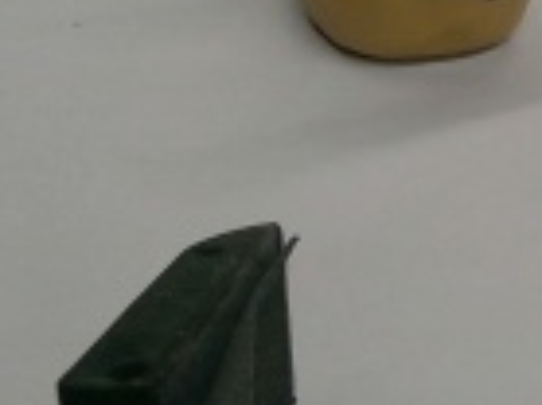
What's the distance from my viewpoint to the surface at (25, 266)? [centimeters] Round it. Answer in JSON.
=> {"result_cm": 22}
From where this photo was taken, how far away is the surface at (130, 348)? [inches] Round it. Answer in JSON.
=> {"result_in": 3}
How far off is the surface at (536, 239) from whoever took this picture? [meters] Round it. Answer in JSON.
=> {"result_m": 0.23}
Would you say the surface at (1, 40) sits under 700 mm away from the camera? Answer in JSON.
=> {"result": true}
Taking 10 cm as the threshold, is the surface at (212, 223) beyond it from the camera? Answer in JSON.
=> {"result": true}
